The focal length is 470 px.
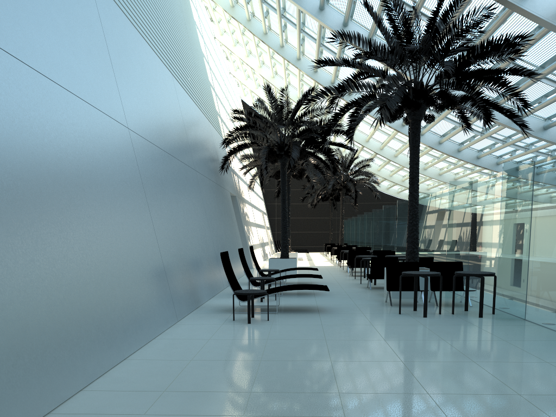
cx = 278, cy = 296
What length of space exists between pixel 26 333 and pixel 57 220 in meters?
1.41

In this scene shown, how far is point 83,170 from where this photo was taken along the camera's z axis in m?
5.66

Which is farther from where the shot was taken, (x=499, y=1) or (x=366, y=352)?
(x=499, y=1)

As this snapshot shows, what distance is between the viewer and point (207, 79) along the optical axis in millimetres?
19937

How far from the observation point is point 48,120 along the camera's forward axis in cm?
505

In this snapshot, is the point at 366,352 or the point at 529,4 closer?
the point at 366,352

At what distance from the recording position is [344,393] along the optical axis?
437 cm

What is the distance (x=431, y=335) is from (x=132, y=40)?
25.8 ft

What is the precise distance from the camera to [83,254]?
5180 mm

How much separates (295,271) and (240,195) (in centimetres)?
763

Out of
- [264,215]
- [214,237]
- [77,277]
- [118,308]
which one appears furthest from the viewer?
[264,215]

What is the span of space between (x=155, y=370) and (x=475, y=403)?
10.7 feet

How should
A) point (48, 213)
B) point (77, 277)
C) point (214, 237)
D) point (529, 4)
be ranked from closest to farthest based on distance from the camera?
point (48, 213)
point (77, 277)
point (529, 4)
point (214, 237)

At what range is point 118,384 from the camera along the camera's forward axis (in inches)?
185

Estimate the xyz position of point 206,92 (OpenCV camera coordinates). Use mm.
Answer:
(-2801, -7944, 18432)

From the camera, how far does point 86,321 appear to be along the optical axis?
4.90 meters

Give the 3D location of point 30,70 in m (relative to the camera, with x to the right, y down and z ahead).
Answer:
(-2.56, -2.34, 4.90)

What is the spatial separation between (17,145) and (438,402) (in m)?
4.44

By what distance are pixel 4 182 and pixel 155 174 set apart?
485 cm

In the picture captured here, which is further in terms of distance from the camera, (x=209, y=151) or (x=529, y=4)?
(x=209, y=151)

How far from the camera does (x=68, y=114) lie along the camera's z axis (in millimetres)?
5586

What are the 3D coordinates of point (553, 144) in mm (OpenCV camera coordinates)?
(10044, -5547, 17289)

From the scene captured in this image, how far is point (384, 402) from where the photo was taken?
416 centimetres
